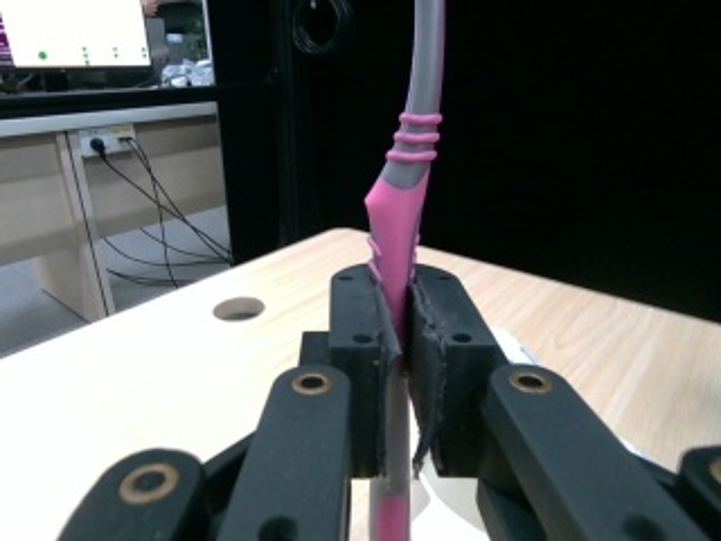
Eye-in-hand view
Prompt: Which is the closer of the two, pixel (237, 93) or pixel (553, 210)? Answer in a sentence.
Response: Between pixel (237, 93) and pixel (553, 210), the lens is nearest to pixel (553, 210).

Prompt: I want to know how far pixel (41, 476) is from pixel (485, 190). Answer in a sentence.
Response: Pixel (41, 476) and pixel (485, 190) sit about 0.785m from each other.

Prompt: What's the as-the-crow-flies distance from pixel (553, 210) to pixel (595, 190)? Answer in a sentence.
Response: The vector from pixel (553, 210) to pixel (595, 190) has a length of 0.074m.

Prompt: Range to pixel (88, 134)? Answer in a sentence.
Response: The distance from the camera to pixel (88, 134) comes out to 1.409m.

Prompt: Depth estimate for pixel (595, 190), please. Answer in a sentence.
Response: The depth of pixel (595, 190) is 0.768m.

